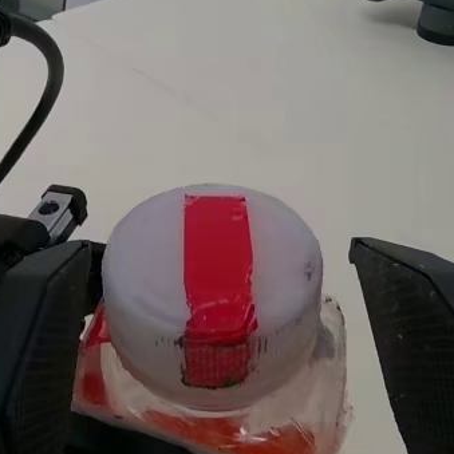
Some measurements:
Q: How wide must the gripper open to fit around the red-and-white cap at pixel (212, 267)? (in cm)
A: 3.7
